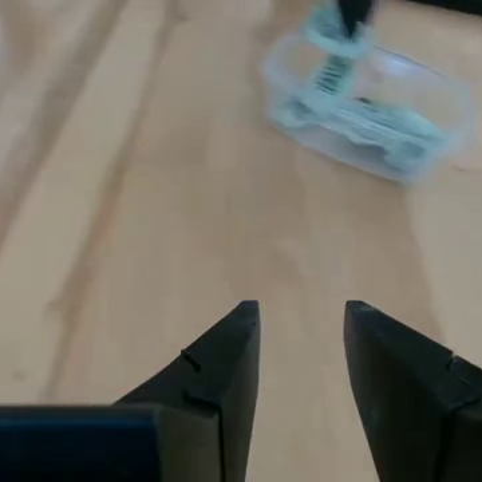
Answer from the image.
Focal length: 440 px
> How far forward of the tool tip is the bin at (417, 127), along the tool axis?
20.0 centimetres or so.
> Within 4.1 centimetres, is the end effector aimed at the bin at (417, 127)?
No.
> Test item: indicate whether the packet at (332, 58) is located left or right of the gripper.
Right.
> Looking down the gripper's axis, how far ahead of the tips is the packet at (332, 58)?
Still 23.3 centimetres.
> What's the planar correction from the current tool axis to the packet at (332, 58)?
Shift 4.2 centimetres to the right and 7.1 centimetres up.
